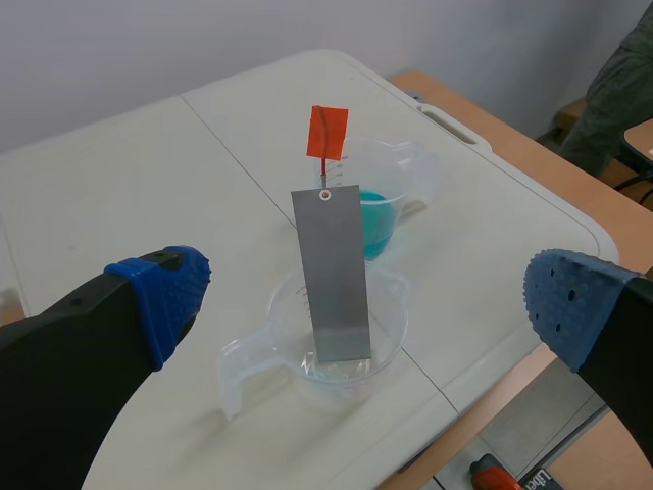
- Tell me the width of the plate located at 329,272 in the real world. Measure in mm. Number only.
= 44
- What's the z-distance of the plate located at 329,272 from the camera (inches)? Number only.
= 11.6
